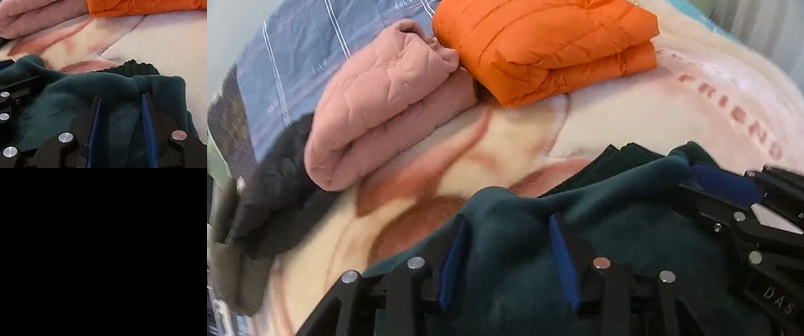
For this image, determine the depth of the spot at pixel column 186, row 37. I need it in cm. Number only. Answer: 18.4
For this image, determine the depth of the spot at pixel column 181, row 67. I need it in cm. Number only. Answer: 16.8
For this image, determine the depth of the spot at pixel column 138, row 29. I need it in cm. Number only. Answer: 22.1
